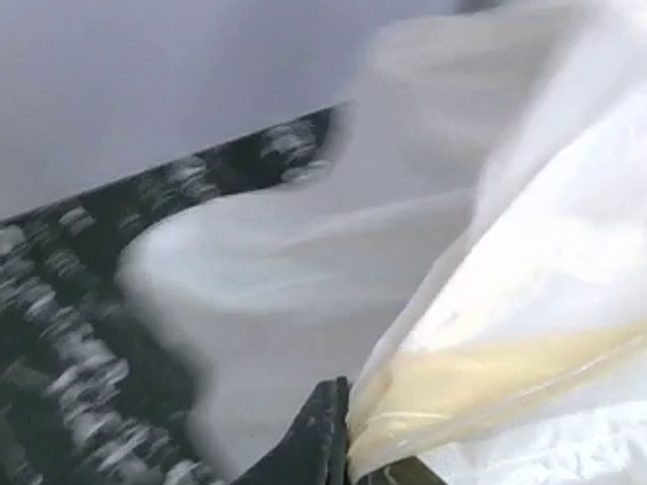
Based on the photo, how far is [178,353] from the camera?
26.27 inches

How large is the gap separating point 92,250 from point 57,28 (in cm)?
20.1

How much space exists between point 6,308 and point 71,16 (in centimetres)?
25.1

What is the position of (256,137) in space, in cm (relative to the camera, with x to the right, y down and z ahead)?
(-7.5, -11.8, 88.4)

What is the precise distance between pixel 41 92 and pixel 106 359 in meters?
0.23

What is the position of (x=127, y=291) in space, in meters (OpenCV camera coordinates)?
(-0.178, 0.046, 0.704)

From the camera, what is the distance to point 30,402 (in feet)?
2.00

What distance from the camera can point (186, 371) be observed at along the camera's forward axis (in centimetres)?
65.6

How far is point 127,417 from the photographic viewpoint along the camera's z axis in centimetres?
61.6

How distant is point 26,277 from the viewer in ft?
2.28

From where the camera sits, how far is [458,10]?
1.00 m

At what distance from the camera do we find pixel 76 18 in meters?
0.65

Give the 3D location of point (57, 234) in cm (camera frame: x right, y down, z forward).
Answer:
(-25.1, -0.6, 73.5)

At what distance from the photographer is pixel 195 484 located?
0.59 metres

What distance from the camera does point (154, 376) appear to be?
648 millimetres

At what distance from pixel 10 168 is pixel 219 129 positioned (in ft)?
0.75
